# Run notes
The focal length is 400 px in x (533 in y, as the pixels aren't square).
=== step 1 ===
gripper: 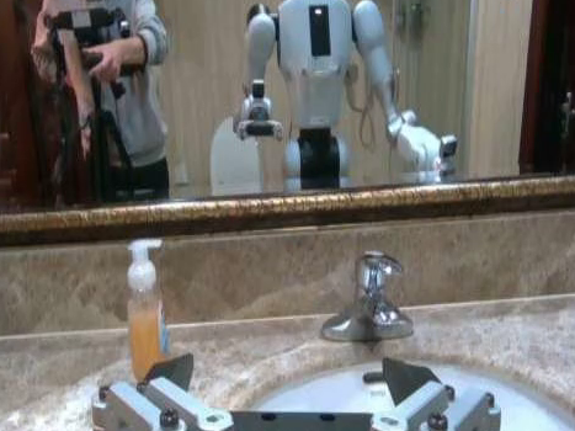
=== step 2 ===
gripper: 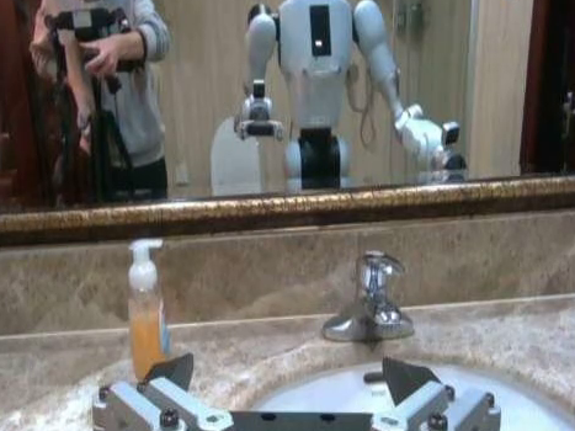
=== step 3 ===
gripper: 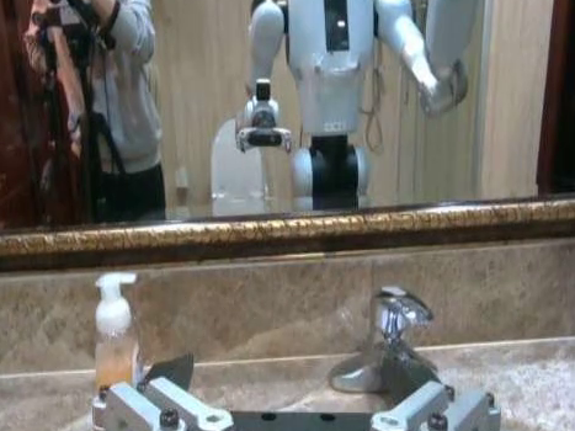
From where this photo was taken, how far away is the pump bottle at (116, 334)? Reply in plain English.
Maybe 45.2 cm.
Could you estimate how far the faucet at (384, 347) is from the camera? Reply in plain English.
Looks like 54.9 cm.
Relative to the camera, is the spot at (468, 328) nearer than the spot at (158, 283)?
No.
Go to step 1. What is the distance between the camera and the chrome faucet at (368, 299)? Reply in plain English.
I'd estimate 65.6 cm.
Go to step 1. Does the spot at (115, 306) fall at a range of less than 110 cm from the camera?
Yes.
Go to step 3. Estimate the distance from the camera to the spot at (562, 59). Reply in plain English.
The camera is 173.2 cm from the spot at (562, 59).
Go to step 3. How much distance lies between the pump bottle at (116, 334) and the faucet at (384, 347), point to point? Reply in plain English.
Approximately 34.7 cm.
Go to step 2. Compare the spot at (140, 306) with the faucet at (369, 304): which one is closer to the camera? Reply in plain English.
It's the spot at (140, 306).
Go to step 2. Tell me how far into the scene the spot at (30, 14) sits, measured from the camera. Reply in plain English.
163.7 cm from the camera.
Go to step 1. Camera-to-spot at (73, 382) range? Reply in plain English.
It's about 54.2 cm away.
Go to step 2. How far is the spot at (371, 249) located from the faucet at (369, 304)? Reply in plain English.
9.7 cm
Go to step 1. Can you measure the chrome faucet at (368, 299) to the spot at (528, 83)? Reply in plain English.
Roughly 167.8 cm.
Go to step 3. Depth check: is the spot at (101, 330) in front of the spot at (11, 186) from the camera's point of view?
Yes.
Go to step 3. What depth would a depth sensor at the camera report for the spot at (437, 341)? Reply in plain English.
The spot at (437, 341) sits about 64.4 cm away.
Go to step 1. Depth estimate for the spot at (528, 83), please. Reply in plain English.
The spot at (528, 83) sits about 190.4 cm away.
